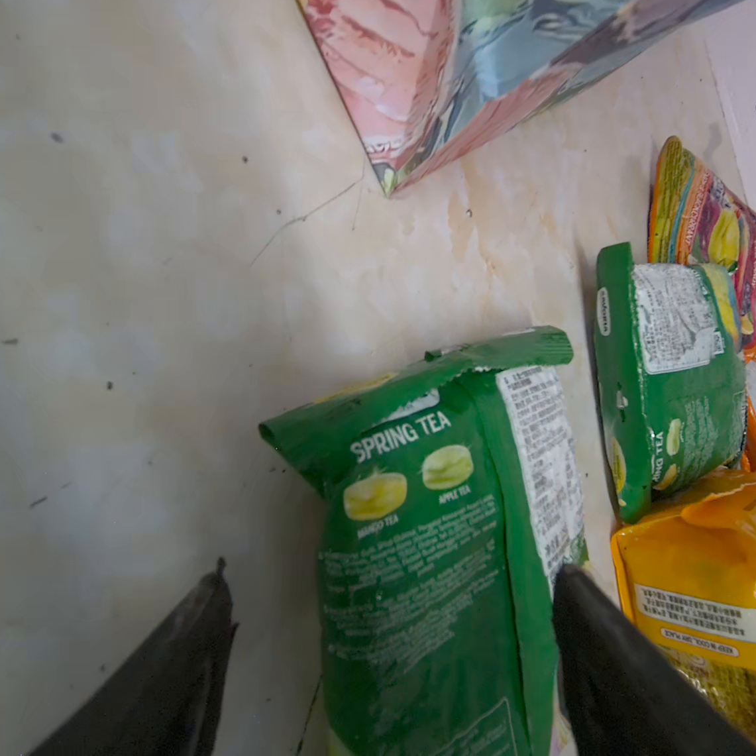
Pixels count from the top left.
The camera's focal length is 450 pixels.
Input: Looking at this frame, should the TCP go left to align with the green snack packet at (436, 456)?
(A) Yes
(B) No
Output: B
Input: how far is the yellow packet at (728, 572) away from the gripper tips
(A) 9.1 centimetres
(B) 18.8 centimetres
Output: B
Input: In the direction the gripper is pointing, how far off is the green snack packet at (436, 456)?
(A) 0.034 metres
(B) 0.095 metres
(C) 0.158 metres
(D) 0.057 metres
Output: A
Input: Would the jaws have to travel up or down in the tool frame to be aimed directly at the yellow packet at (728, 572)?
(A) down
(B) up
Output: A
